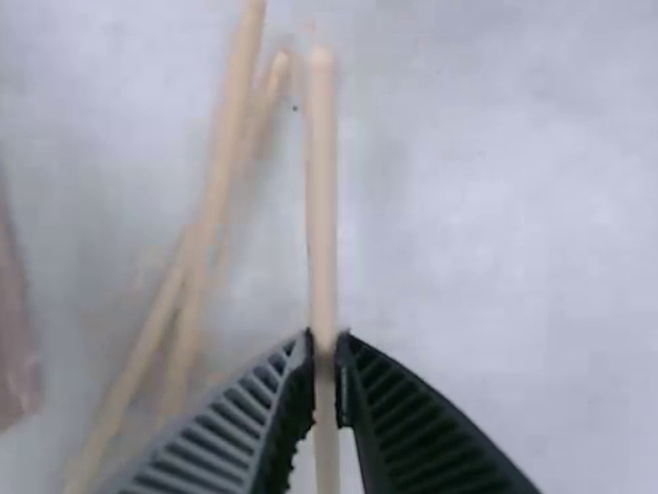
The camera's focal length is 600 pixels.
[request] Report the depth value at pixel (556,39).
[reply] About 0.124 metres.
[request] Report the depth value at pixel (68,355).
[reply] About 0.170 metres.
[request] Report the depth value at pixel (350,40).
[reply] About 0.128 metres.
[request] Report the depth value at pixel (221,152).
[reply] About 0.142 metres.
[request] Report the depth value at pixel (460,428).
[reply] About 0.098 metres.
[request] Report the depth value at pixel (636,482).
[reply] About 0.169 metres.
